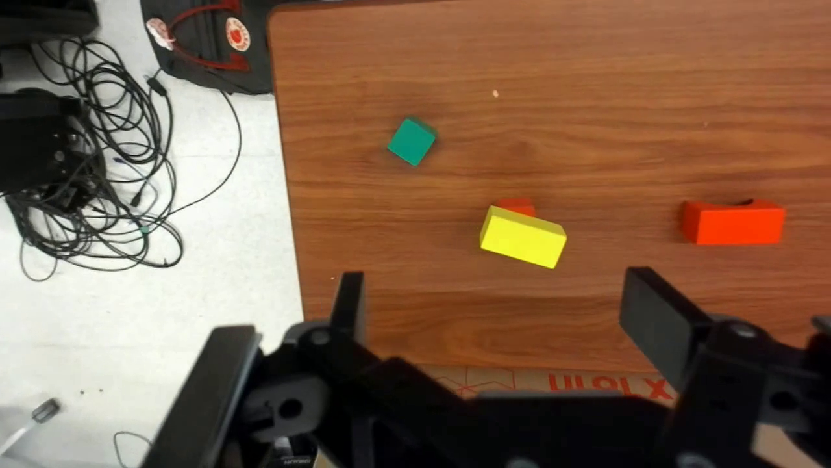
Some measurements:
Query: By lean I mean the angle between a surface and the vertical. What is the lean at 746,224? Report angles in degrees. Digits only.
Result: 88
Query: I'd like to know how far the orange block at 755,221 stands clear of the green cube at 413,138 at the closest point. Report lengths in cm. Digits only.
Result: 21.7
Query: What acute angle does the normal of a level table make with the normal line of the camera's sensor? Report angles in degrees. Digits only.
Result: 21
